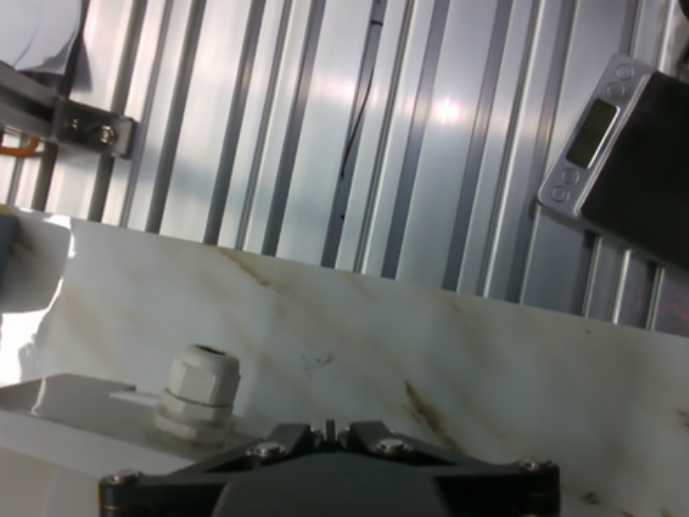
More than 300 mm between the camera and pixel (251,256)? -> Yes
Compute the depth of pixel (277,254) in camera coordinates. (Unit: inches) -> 16.8 in
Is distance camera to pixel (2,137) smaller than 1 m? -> Yes
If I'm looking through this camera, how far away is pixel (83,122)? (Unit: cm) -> 41.9 cm
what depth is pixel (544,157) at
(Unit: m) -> 0.418 m
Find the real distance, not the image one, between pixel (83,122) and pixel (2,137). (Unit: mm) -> 68 mm
